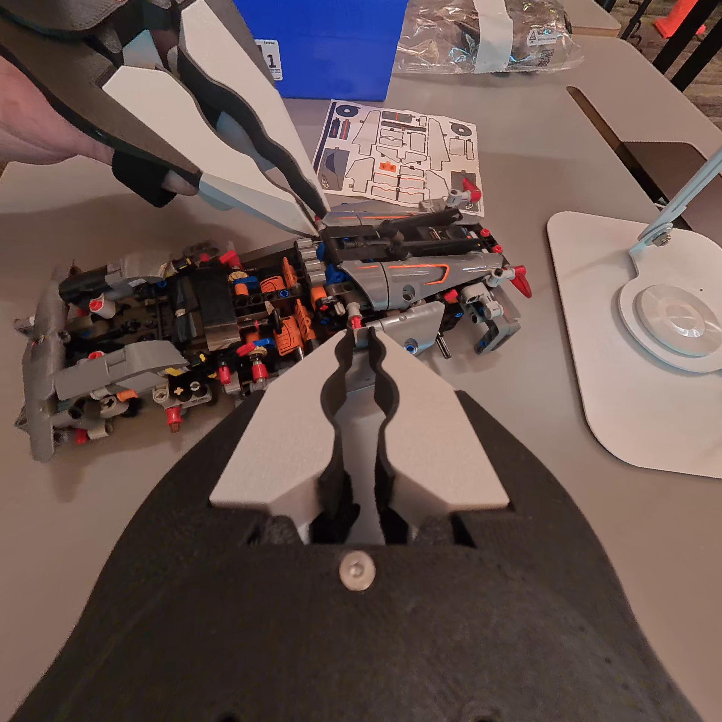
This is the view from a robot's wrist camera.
- the half-built lego car at [273, 297] distance from lens: 170 mm
- nearer the camera, the spot at pixel [715, 6] or the blue box at [324, 47]: the blue box at [324, 47]
- the spot at pixel [47, 430] depth beyond the spot at pixel [22, 32]: 30 mm
- measured depth of the spot at pixel [566, 358]: 218 mm
